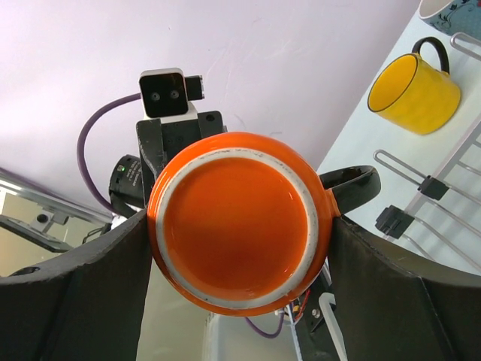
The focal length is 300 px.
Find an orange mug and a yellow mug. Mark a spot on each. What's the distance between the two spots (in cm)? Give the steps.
Orange mug: pixel (241, 212), depth ≈ 12.4 cm
Yellow mug: pixel (415, 95), depth ≈ 37.4 cm
Gap across the image ≈ 25.3 cm
Depth gap = 37.4 − 12.4 = 25.0 cm
Distance = √(gap across the image² + depth gap²) = √(25.3² + 25.0²) = 35.6 cm
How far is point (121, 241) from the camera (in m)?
0.103
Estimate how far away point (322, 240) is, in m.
0.121
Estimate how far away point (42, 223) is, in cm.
77.3
